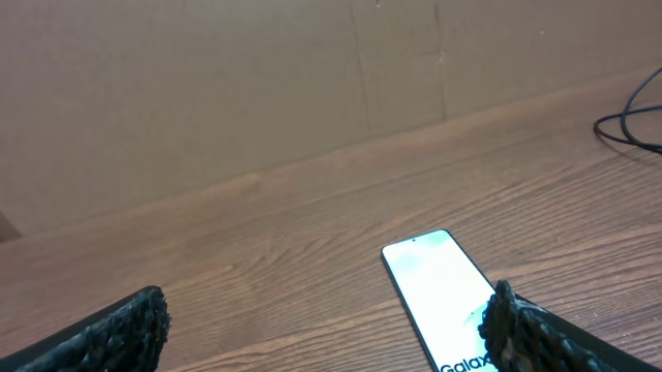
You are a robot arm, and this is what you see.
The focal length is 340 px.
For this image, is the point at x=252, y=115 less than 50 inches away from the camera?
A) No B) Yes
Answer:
B) Yes
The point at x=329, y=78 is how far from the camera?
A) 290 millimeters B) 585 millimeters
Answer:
B) 585 millimeters
